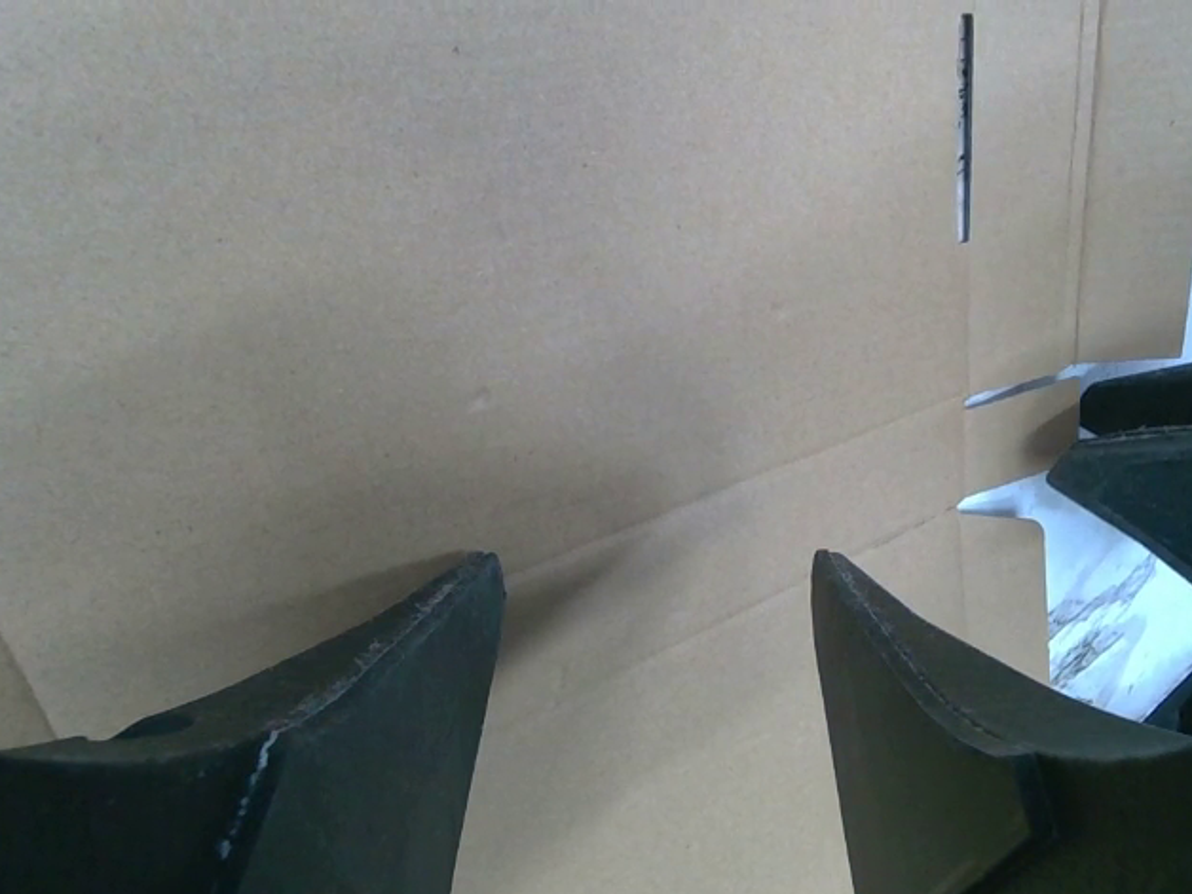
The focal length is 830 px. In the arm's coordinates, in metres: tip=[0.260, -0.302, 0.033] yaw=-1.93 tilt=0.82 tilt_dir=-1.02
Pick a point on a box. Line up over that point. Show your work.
Box: pixel (386, 283)
Where the gripper would land: (604, 539)
Gap right in the picture ≈ -0.038 m
Gap up in the picture ≈ 0.051 m
Picture right, in the arm's axes = (cos(yaw), sin(yaw)) = (cos(-1.93), sin(-1.93)) = (-0.352, -0.936)
Picture up, in the arm's axes = (-sin(yaw), cos(yaw)) = (0.936, -0.352)
Move = gap right · picture right + gap up · picture up = -0.038 · (-0.352, -0.936) + 0.051 · (0.936, -0.352) = (0.061, 0.018) m
Target = tip + move = (0.260, -0.302) + (0.061, 0.018) = (0.321, -0.284) m
Distance to move = √(0.061² + 0.018²) = 0.064 m
Lined up to begin with (within 0.02 m)? 0.064 ≥ 0.02, so no
